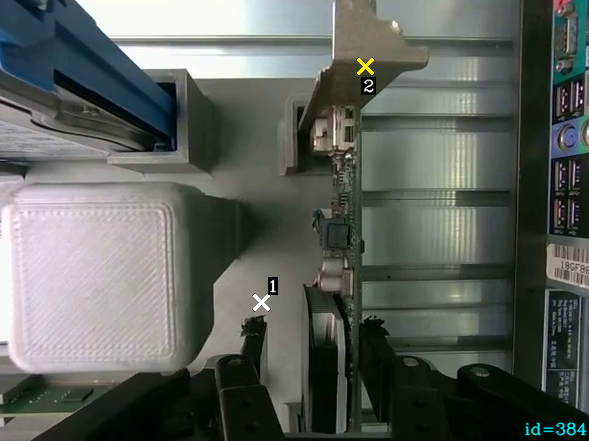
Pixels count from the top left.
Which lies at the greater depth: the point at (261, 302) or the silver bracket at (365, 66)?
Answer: Out of the point at (261, 302) and the silver bracket at (365, 66), the one further from the camera is the point at (261, 302).
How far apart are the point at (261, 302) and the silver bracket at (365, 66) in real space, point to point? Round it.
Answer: The Euclidean distance from the point at (261, 302) to the silver bracket at (365, 66) measures 6 inches.
